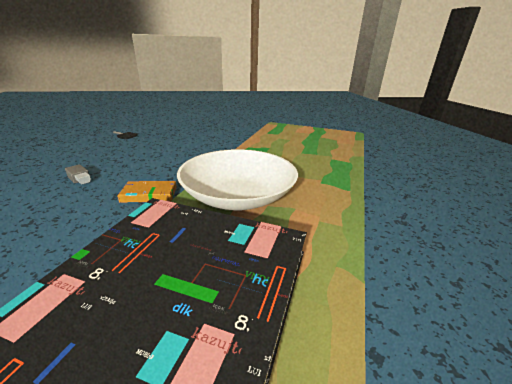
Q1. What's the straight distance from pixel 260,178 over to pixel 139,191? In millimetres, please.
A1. about 140 millimeters

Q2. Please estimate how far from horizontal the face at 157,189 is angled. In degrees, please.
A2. about 1 degree

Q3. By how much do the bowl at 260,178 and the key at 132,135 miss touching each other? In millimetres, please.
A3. about 215 millimeters

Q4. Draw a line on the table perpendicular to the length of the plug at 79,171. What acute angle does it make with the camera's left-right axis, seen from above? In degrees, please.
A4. about 48 degrees

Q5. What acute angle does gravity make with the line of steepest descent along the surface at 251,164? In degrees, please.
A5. about 44 degrees

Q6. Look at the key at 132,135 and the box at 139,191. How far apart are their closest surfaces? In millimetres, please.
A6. about 196 millimeters

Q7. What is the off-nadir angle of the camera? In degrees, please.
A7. about 61 degrees

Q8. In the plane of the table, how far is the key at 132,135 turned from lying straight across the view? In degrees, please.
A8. about 29 degrees

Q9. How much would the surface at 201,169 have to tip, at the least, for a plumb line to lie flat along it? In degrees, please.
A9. about 41 degrees

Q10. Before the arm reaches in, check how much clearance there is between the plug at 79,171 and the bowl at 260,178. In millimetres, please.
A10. about 117 millimeters

